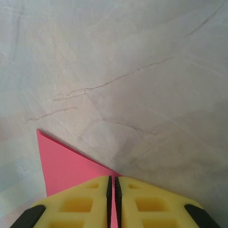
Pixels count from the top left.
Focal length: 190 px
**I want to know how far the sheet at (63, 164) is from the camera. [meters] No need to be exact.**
0.12 metres

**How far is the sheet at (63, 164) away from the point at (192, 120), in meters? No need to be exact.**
0.09 metres

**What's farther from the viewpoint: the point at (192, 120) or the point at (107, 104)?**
The point at (107, 104)

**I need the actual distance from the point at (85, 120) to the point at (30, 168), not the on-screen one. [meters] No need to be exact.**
0.10 metres

